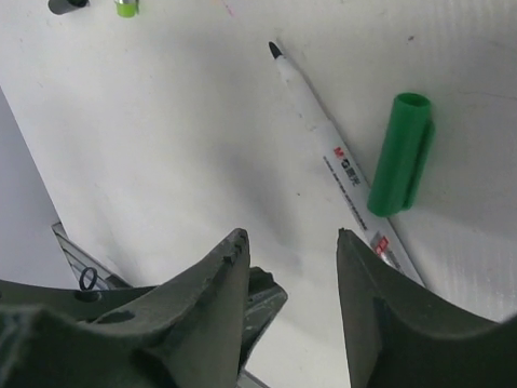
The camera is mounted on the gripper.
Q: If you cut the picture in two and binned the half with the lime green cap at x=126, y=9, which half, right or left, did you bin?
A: left
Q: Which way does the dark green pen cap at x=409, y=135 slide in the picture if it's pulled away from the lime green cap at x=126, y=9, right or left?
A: right
